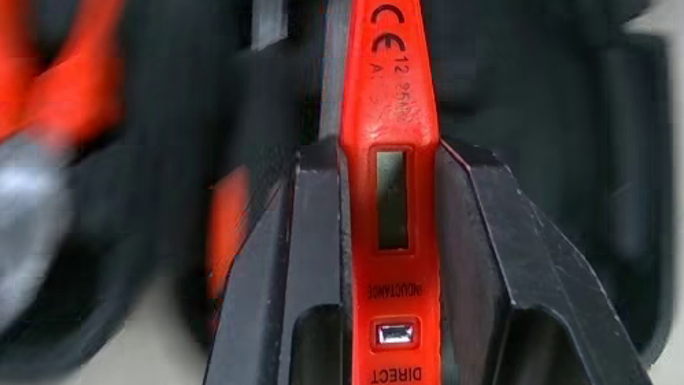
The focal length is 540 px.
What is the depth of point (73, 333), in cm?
13.9
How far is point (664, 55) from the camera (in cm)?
15.7
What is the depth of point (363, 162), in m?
0.091
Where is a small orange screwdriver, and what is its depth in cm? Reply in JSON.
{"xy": [384, 69], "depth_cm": 9.3}
